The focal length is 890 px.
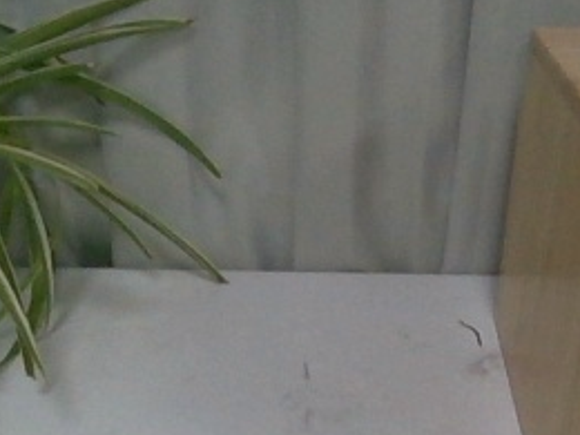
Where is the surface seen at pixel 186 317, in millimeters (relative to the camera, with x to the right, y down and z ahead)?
(-75, 73, 648)

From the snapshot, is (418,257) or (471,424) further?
(418,257)

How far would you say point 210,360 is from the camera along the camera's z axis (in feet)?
1.963

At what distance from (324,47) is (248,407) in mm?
249

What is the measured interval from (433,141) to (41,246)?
28.7cm

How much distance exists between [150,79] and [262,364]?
216 mm

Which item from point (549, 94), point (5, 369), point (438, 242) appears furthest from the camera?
point (438, 242)

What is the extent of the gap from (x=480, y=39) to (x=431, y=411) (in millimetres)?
247

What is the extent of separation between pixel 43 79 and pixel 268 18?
0.157m

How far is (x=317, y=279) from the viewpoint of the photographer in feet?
2.311

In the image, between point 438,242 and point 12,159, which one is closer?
point 12,159

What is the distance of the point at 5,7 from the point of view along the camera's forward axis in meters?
0.636

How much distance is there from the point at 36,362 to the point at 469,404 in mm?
264

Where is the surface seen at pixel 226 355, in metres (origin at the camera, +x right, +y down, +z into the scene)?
(-0.043, 0.094, 0.604)

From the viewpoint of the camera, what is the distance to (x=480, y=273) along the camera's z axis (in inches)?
27.84

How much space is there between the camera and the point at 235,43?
0.634 m

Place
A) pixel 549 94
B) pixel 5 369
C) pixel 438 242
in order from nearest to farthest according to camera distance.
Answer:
1. pixel 549 94
2. pixel 5 369
3. pixel 438 242

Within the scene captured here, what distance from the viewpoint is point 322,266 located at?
718 millimetres

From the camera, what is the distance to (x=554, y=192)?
0.469 m

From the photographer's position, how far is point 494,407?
1.805ft

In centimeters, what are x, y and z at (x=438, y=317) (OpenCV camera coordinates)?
(10.9, 7.4, 64.8)

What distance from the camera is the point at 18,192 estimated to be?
24.35 inches

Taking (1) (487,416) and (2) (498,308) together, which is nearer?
(1) (487,416)
